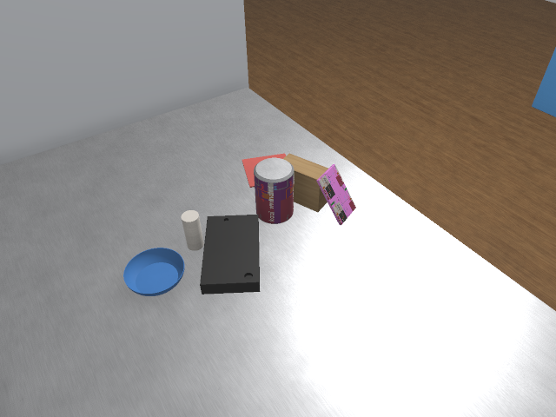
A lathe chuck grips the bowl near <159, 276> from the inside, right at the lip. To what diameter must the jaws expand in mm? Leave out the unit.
98
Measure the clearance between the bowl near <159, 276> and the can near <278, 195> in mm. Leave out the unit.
175
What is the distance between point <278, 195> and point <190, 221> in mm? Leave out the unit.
164
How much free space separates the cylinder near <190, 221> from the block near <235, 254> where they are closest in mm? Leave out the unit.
6
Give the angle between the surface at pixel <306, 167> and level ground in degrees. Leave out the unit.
0
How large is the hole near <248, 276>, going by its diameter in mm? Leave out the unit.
14
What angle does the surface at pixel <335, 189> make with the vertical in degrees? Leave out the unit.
33
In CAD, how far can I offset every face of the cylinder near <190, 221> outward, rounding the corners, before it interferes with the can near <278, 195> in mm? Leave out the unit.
117
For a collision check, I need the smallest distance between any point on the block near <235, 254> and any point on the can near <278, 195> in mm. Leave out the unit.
7
